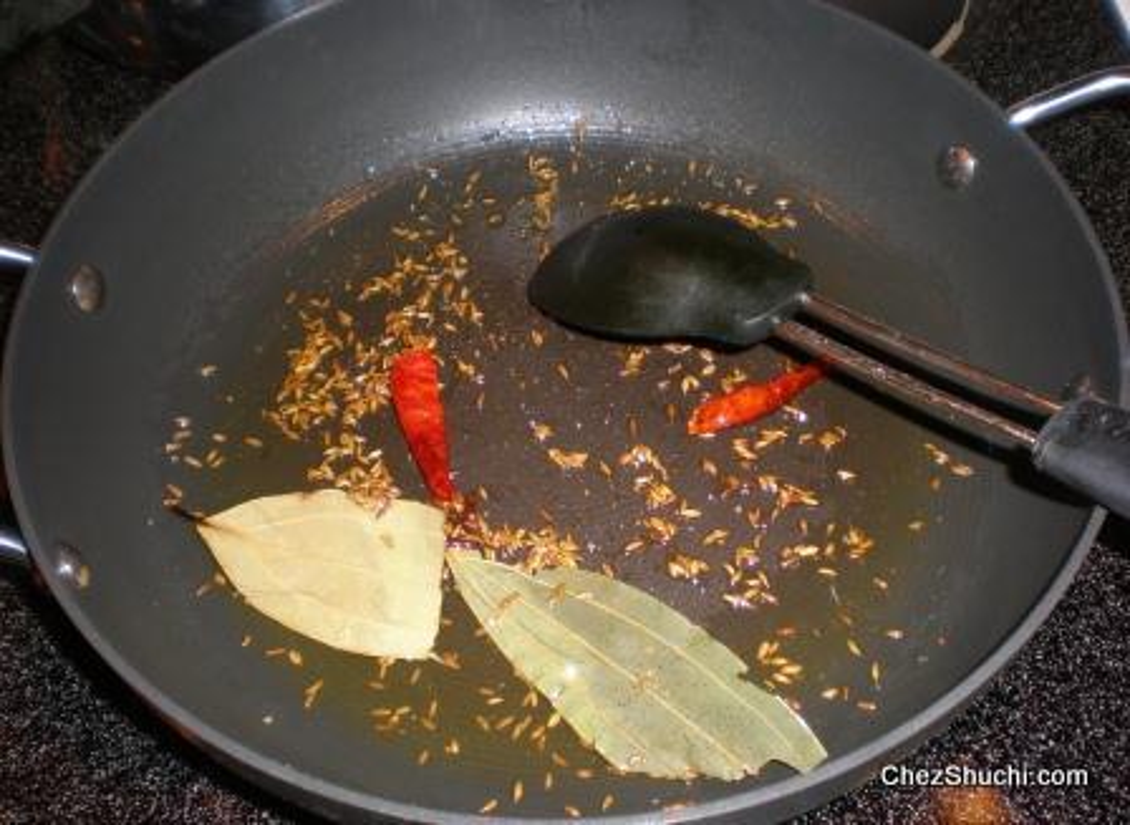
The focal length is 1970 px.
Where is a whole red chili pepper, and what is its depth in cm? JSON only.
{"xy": [422, 420], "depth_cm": 45.1}
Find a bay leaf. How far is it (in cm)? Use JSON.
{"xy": [634, 672], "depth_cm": 41.2}
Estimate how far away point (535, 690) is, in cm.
41.3
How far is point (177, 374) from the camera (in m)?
0.472
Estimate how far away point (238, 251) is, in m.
0.493
